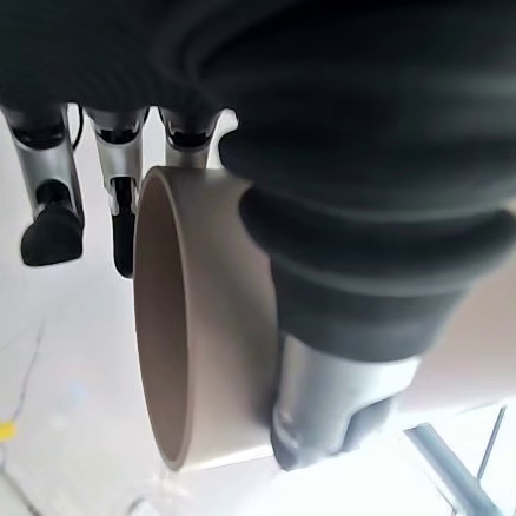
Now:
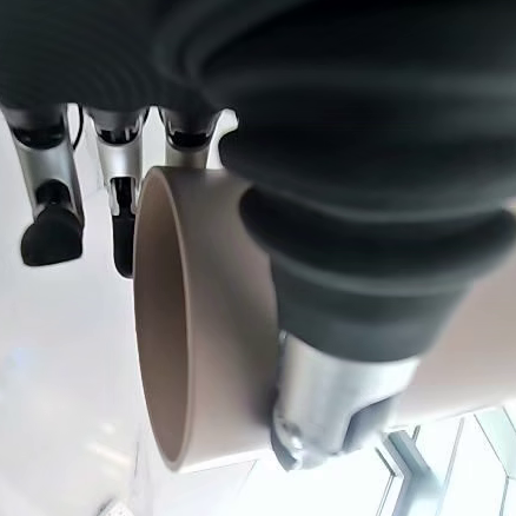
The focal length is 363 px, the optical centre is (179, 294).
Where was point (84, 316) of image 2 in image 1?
[120, 354]
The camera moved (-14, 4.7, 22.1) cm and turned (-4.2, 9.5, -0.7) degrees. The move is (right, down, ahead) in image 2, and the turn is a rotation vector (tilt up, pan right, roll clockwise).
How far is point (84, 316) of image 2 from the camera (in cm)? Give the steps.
Same point in image 1: (120, 354)
Lens distortion: small
Without the rotation = (120, 354) rotated by (4.2, -9.5, 0.7) degrees = (56, 328)
Disparity in x = 56 - 84 = -28 px
Pixels from centre = 56 - 179 = -123 px
Depth = (focal length × move right - pixels from centre × move ahead) / disparity = (363 × (-14) - (-123) × 22.1) / (-28) = (-5082 - (-2718.3)) / (-28) = -2363.7 / (-28) = 84.4 cm
